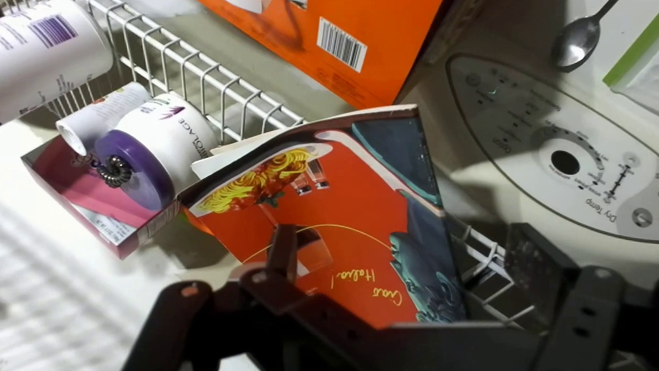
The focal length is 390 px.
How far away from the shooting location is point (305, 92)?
80.0 cm

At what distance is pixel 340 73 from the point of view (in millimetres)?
310

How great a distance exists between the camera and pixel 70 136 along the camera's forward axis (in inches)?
15.95

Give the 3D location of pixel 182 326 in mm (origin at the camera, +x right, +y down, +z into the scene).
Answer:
(-35, 34, 93)

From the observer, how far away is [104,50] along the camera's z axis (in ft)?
1.39

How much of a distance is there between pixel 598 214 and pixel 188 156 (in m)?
0.46

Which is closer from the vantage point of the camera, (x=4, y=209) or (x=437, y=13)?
(x=437, y=13)

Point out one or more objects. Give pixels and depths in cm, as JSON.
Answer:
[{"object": "orange book", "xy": [353, 206], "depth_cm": 33.6}]

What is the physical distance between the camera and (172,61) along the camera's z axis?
0.40 meters

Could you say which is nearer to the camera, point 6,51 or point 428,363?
point 428,363

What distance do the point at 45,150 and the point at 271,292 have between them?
0.47 m

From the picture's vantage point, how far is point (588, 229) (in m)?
0.45

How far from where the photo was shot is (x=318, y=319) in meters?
0.09

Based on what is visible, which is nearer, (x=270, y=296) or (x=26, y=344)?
(x=270, y=296)

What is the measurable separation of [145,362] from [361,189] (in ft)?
0.83

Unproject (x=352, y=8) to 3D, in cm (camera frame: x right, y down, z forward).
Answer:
(1.5, -11.3, 25.1)

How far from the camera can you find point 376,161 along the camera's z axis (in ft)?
0.98

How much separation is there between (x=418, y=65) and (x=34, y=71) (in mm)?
359
